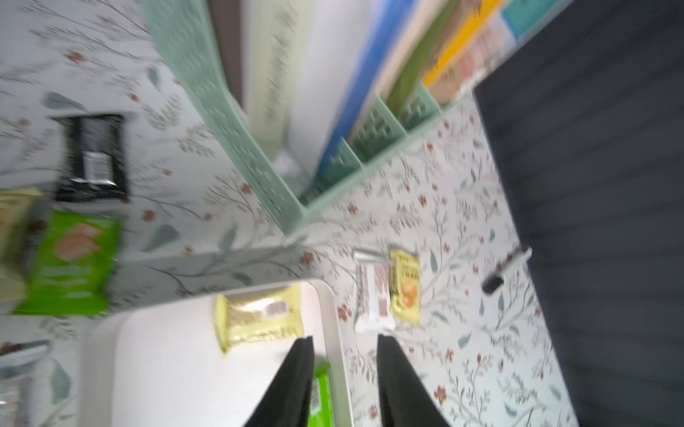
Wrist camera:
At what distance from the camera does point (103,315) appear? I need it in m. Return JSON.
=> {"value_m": 0.209}
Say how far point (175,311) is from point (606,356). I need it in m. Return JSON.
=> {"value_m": 0.644}
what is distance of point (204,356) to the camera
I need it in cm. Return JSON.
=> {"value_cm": 22.4}
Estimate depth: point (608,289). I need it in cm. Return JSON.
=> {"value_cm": 40.2}
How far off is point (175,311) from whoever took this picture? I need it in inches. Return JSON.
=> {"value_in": 8.9}
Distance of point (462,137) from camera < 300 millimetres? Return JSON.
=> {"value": false}
